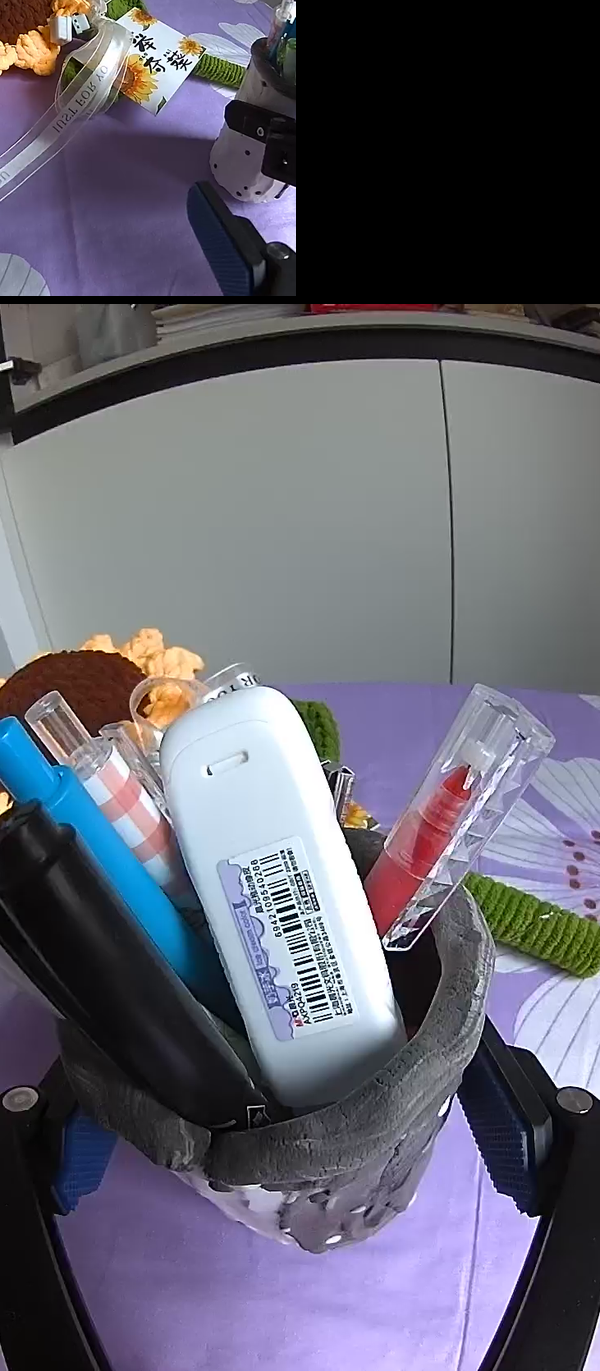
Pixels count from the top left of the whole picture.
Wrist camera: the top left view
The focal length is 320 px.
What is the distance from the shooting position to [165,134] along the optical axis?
0.896 feet

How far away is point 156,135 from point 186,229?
87 mm

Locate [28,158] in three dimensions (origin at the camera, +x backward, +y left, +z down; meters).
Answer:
(-0.225, 0.087, 0.009)

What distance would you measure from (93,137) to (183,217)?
0.093 metres

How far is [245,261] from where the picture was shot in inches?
3.18

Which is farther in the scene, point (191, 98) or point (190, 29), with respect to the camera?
point (190, 29)

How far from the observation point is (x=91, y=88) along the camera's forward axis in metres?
0.234

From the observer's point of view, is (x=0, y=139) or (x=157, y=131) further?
(x=157, y=131)

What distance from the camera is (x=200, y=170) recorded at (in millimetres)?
257

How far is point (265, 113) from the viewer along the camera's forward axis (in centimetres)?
17.8

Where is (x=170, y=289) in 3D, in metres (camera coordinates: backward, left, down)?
(-0.190, -0.017, 0.089)

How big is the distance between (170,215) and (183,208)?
0.038ft

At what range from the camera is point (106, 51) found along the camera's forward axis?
0.237 m

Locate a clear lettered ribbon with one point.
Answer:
(62, 118)

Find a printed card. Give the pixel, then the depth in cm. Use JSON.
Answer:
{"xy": [158, 61], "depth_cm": 29.1}

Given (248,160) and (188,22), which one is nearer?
(248,160)

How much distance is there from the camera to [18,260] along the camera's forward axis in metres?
0.177

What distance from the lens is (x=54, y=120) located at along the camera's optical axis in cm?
23.5

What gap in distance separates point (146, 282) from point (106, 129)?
0.418 ft
